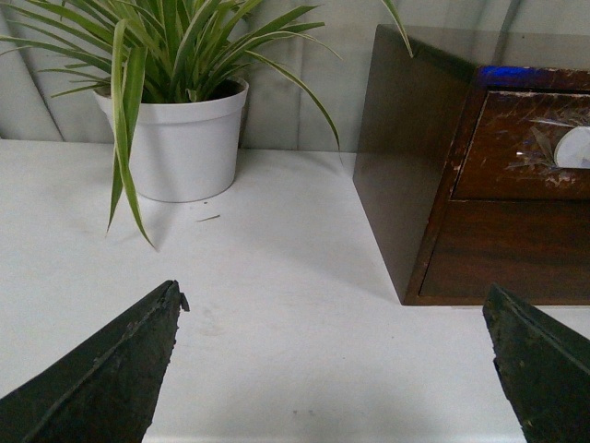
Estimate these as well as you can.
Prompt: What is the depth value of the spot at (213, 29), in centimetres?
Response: 41.1 cm.

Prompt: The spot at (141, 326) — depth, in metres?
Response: 0.078 m.

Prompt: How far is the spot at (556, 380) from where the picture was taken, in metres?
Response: 0.074 m.

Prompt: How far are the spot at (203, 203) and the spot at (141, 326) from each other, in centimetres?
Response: 41.9 cm.

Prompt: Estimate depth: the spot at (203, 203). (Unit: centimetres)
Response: 48.4 cm.

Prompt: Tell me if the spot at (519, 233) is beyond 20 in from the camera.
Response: No.

